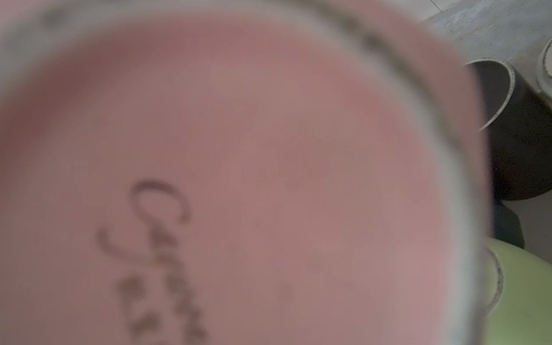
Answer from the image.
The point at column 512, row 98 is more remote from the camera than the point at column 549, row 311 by 2.0in.
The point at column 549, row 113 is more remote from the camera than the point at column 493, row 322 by 3.0in.
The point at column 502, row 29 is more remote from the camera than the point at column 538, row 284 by 8.4in.
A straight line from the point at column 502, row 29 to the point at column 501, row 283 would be 13.4in long.
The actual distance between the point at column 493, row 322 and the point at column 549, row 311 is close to 1.3in.
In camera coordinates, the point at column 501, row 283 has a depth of 7.3in.
